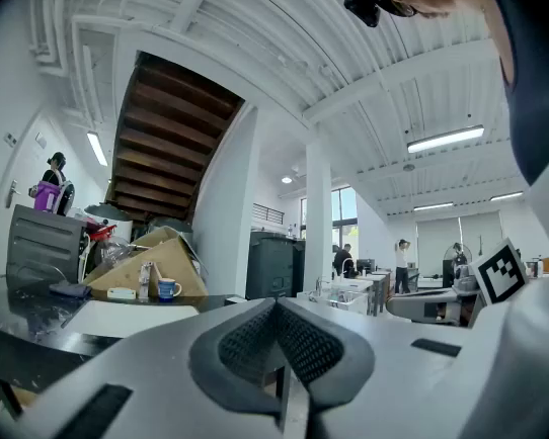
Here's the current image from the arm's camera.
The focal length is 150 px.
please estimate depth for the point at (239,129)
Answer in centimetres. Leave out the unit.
173.6
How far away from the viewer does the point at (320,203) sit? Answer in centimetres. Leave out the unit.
165.8
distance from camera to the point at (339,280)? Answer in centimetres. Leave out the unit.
187.5
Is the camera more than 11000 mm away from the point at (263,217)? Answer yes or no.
No.
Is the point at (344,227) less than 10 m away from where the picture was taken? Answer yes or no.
Yes.
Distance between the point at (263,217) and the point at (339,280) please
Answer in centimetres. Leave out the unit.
466.3
